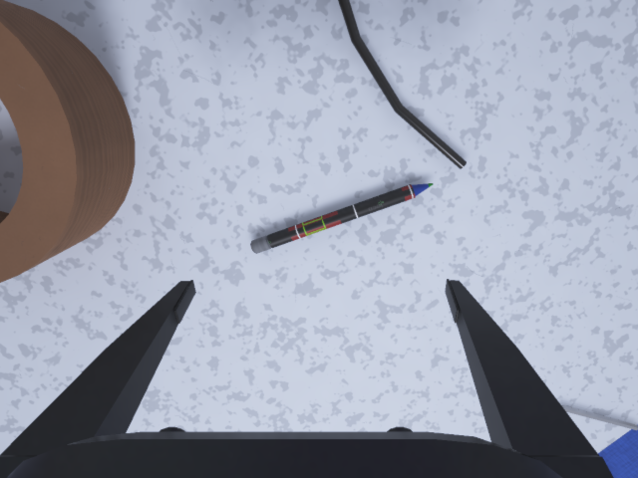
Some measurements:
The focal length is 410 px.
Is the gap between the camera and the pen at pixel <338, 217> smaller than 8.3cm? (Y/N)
N.
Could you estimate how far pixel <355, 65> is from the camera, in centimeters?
18.9cm.
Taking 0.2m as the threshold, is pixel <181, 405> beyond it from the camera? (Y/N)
Y.
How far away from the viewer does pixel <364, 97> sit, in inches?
7.6in.
